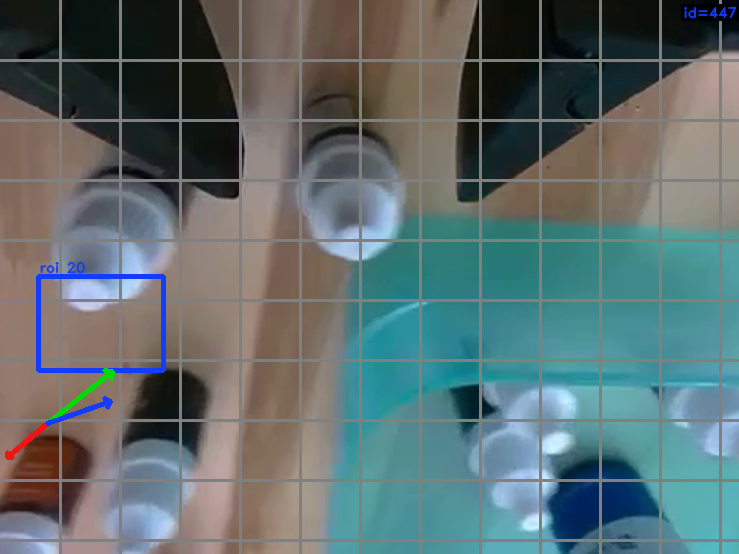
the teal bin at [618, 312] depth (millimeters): 100
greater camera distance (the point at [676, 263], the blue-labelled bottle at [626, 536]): blue-labelled bottle at [626, 536]
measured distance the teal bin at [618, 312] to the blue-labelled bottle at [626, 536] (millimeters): 98
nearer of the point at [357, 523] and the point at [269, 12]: point at [269, 12]
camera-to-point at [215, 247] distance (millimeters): 139
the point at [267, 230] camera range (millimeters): 138
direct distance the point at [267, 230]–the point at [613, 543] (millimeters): 128
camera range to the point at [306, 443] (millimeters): 173
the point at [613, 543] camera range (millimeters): 166
